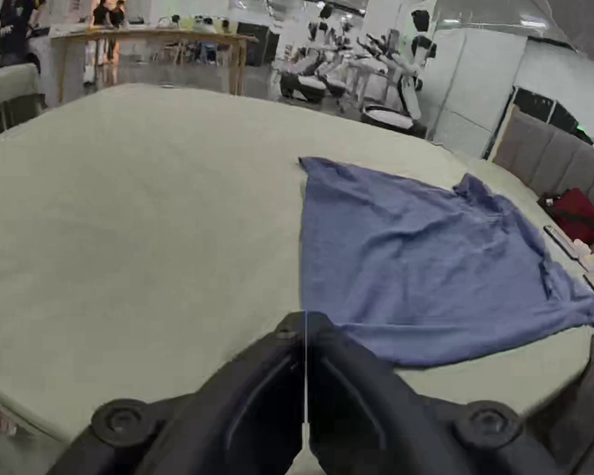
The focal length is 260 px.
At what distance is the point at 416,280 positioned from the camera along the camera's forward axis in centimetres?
30.6

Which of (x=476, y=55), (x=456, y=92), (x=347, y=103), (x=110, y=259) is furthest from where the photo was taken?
(x=347, y=103)

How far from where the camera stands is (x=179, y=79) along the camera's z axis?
140.72 inches

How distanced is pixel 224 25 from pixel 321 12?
3.810 metres

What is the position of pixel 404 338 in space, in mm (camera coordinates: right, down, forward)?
(104, 103, 236)

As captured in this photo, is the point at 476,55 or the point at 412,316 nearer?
the point at 412,316

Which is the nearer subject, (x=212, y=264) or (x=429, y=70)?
(x=212, y=264)

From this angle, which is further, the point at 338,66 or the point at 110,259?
the point at 338,66

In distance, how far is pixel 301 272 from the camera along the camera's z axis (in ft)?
0.937

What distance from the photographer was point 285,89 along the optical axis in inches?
131.39

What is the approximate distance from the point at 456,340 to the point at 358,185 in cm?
31.7

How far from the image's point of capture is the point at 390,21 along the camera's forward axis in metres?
4.028

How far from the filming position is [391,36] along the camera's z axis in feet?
13.841

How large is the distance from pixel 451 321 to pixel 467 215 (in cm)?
31.9

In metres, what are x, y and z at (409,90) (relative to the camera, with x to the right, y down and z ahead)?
(1.161, -1.485, 2.225)

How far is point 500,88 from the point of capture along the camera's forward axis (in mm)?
1924

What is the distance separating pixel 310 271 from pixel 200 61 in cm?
663.2

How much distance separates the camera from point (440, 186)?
630mm

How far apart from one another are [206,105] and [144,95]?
11.14 inches

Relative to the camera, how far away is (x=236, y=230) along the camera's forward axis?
31.9cm

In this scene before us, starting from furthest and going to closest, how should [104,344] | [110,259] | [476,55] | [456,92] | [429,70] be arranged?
[429,70] → [456,92] → [476,55] → [110,259] → [104,344]

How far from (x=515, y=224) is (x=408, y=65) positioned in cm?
218.8

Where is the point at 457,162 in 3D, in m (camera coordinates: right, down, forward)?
(0.681, -0.301, 0.936)
